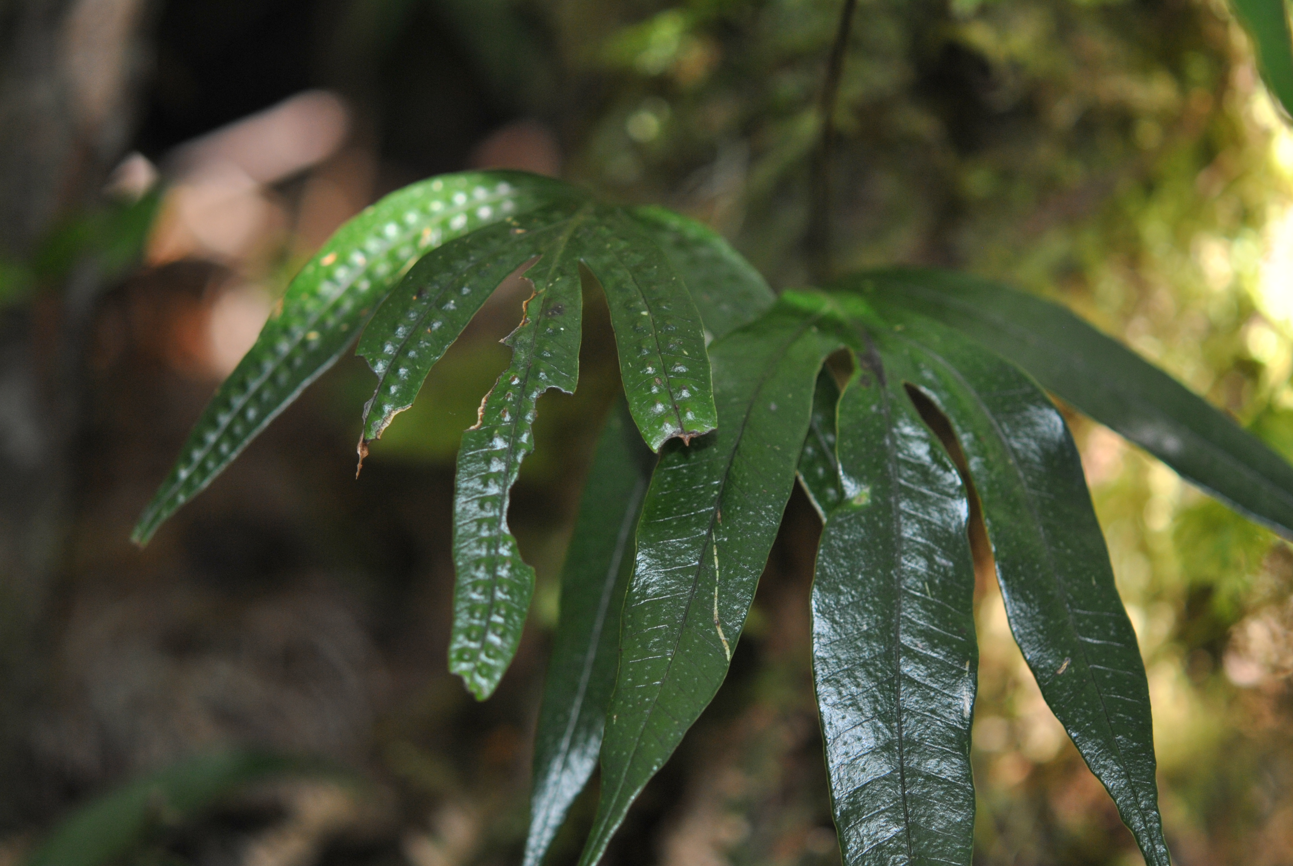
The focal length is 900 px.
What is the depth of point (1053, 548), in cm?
18.6
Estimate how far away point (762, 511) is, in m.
0.174
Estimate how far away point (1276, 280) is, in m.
0.309
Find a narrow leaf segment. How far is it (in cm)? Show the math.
Pixel: (1046, 558)
Opposite edges: (934, 321), (1166, 865)
Size in pixels = √((1166 - 934)² + (865 - 321)²) = 591 px
Real size ≈ 12.1 cm
Depth = focal length × real size / size in pixels = 900 × 12.1 / 591 = 18.4 cm
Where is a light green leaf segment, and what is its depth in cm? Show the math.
Pixel: (336, 312)
Opposite edges: (135, 530), (519, 172)
Size in pixels = √((519 - 135)² + (530 - 172)²) = 525 px
Real size ≈ 12.3 cm
Depth = focal length × real size / size in pixels = 900 × 12.3 / 525 = 21.1 cm
